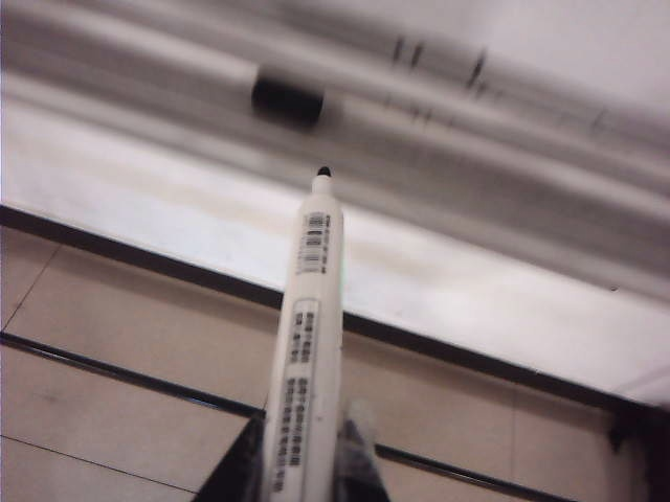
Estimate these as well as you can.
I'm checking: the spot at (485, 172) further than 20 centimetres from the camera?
yep
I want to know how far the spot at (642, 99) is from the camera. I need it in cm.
22.5
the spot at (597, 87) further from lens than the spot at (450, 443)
nope
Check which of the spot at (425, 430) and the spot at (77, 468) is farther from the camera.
spot at (425, 430)
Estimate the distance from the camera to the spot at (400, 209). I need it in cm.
22.1
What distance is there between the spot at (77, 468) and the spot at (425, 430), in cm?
52.4
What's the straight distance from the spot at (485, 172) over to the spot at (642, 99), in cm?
7.7
